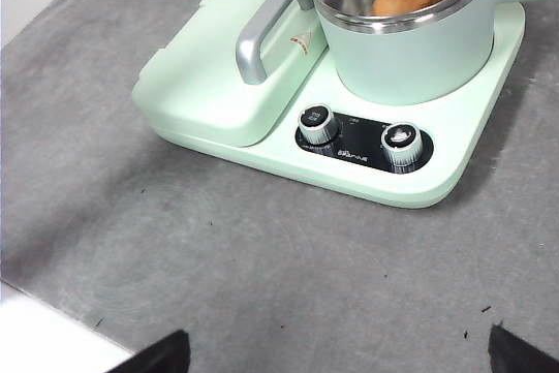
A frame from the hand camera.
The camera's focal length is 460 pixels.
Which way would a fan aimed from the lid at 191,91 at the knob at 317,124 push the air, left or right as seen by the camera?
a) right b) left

a

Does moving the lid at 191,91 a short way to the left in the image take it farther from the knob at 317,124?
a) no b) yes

b

